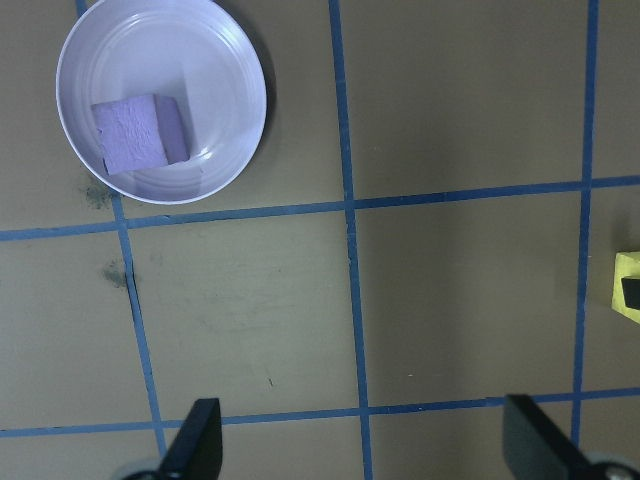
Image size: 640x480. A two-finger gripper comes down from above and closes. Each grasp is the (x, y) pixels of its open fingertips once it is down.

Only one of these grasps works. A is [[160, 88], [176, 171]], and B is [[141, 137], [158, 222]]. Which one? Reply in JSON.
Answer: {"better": "A", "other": "finger_hits_object"}

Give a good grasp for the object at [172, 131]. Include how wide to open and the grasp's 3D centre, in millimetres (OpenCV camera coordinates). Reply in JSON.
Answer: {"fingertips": [[114, 93], [174, 175]], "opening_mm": 90, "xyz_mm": [-168, -95, 431]}

